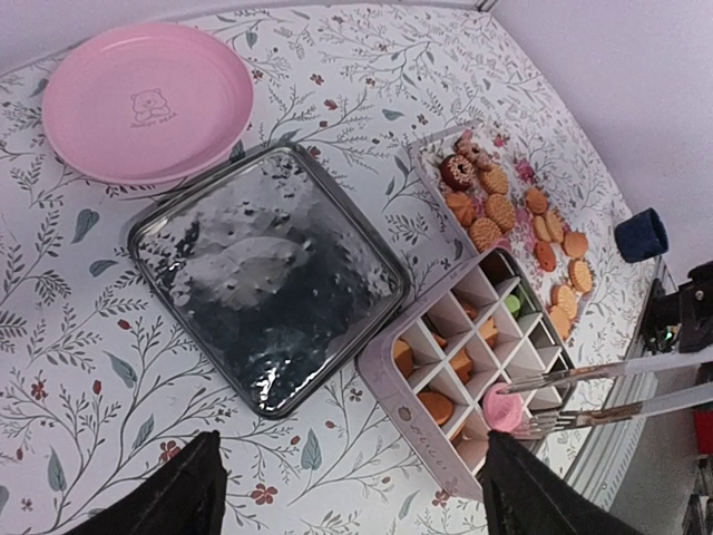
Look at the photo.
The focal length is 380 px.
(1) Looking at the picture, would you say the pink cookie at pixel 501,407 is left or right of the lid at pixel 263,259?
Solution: right
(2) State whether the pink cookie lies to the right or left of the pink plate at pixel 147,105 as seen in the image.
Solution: right
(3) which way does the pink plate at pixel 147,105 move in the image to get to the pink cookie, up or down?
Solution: down
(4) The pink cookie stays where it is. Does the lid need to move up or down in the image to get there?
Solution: down
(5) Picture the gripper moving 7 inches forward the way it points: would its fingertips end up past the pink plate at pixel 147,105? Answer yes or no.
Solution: no
